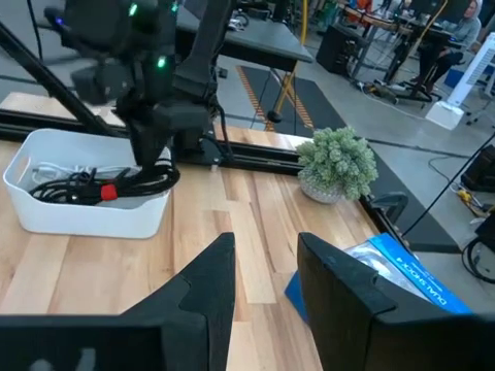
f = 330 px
Operator: Say whether the white bin at (80, 210) is left of the gripper.
Robot: yes
Operator: How deep is the white bin at (80, 210) relative to the fingertips, in the gripper's pointing direction? Use a full sentence.
Robot: Depth-wise, along the approach, the white bin at (80, 210) lies in front of the fingers by 29.0 cm.
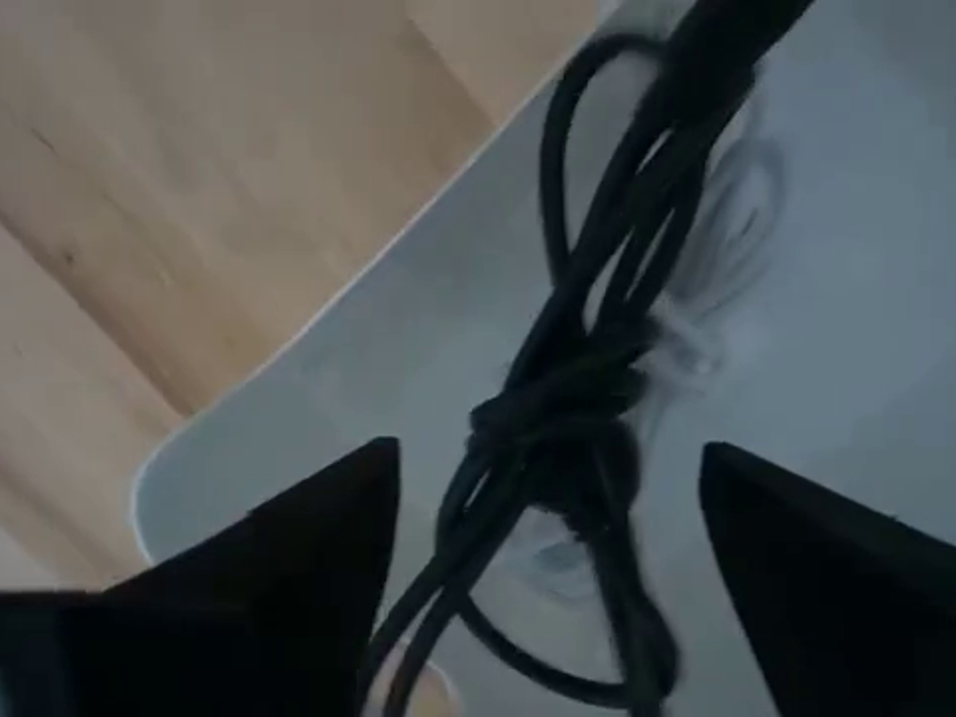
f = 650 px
Operator: Say whether the faint white coil at (729, 259) is left of the gripper.
Robot: no
Operator: How deep is the faint white coil at (729, 259) relative to the fingertips, in the gripper's pointing direction? Use a full sentence.
Robot: Depth-wise, along the approach, the faint white coil at (729, 259) lies in front of the fingers by 8.4 cm.
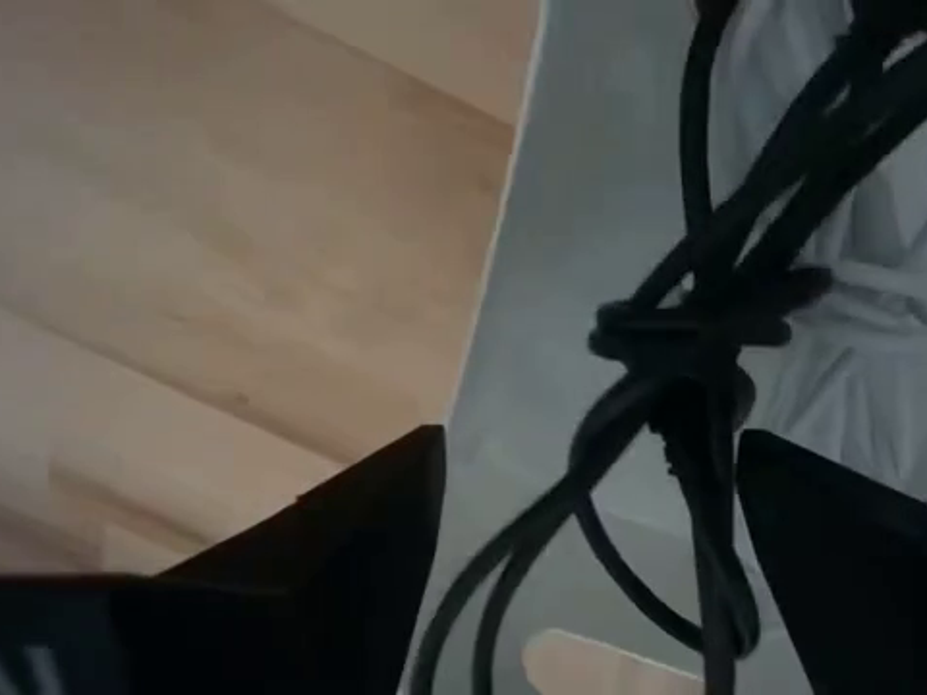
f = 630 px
Operator: Say whether the knot at (682, 344) is left of the gripper.
Robot: no
Operator: How deep is the knot at (682, 344) relative to the fingertips, in the gripper's pointing direction? Use a full sentence.
Robot: Depth-wise, along the approach, the knot at (682, 344) lies in front of the fingers by 1.5 cm.
